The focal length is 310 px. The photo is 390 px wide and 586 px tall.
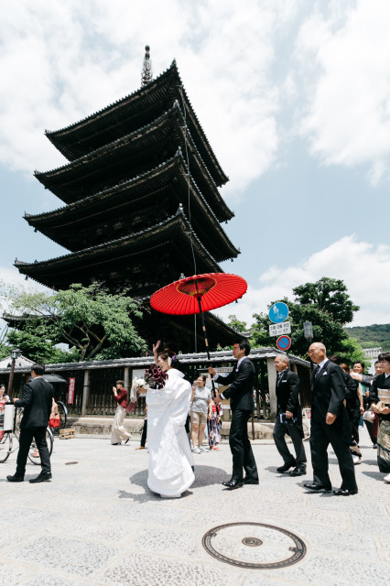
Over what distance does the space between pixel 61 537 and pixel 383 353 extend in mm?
4520

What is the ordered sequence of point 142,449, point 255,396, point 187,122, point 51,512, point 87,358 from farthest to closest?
point 187,122 → point 87,358 → point 255,396 → point 142,449 → point 51,512

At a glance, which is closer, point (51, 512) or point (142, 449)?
point (51, 512)

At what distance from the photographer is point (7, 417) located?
18.0ft

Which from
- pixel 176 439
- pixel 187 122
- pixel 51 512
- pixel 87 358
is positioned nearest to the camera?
pixel 51 512

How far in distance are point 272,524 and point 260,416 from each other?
242 inches

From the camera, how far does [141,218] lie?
54.0 feet

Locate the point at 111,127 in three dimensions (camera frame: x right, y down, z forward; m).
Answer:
(-5.03, -9.93, 18.64)

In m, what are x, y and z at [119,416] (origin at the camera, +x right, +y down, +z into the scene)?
(-2.00, 3.27, 8.23)

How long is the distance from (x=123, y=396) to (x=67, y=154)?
1845 centimetres

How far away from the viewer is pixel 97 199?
52.8 ft

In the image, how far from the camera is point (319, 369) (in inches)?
149

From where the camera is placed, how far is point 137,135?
1581 cm

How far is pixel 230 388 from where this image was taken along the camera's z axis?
4.01 metres

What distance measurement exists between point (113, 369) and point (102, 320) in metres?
1.99

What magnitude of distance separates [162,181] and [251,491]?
1418 centimetres

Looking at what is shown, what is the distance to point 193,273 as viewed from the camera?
57.8 ft

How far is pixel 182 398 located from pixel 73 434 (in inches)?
309

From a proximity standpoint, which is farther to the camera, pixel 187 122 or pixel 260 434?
pixel 187 122

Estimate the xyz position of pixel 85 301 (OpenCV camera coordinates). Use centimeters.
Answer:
(-403, 32, 1143)

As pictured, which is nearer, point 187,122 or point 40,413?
point 40,413

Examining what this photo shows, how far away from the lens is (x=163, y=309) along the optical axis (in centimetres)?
516

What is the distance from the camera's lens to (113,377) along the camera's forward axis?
10750mm
